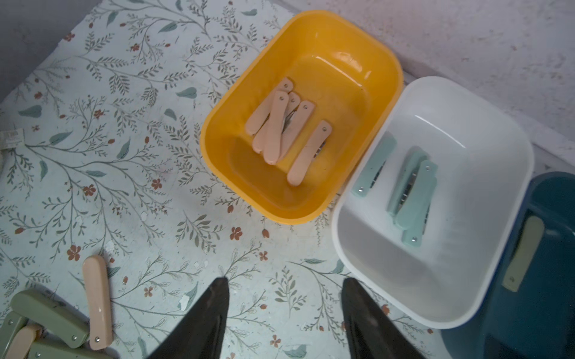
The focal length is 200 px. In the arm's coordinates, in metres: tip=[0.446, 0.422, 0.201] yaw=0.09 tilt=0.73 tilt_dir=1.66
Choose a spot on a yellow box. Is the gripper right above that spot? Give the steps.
Yellow box: at (206, 145)
Where the gripper would land: (284, 254)
Error right in the picture ≈ -0.091 m
Error up in the picture ≈ 0.113 m
Picture right, in the arm's axes = (cos(yaw), sin(yaw)) = (cos(0.09), sin(0.09)) = (0.996, 0.090)
Picture up, in the arm's axes = (-sin(yaw), cos(yaw)) = (-0.090, 0.996)
Move = error right × picture right + error up × picture up = -0.091 × (0.996, 0.090) + 0.113 × (-0.090, 0.996) = (-0.101, 0.104) m
Target = tip + move = (0.446, 0.422) + (-0.101, 0.104) = (0.345, 0.526) m
Length of the move = √((-0.101)² + 0.104²) = 0.145 m
Lined up (within 0.02 m)? 0.145 ≥ 0.02, so no
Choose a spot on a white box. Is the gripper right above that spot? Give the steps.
White box: at (337, 236)
Where the gripper would land: (284, 254)
Error right in the picture ≈ 0.054 m
Error up in the picture ≈ 0.022 m
Picture right, in the arm's axes = (cos(yaw), sin(yaw)) = (cos(0.09), sin(0.09)) = (0.996, 0.090)
Picture up, in the arm's axes = (-sin(yaw), cos(yaw)) = (-0.090, 0.996)
Move = error right × picture right + error up × picture up = 0.054 × (0.996, 0.090) + 0.022 × (-0.090, 0.996) = (0.052, 0.027) m
Target = tip + move = (0.446, 0.422) + (0.052, 0.027) = (0.498, 0.449) m
Length of the move = √(0.052² + 0.027²) = 0.059 m
Lined up (within 0.02 m)? 0.059 ≥ 0.02, so no
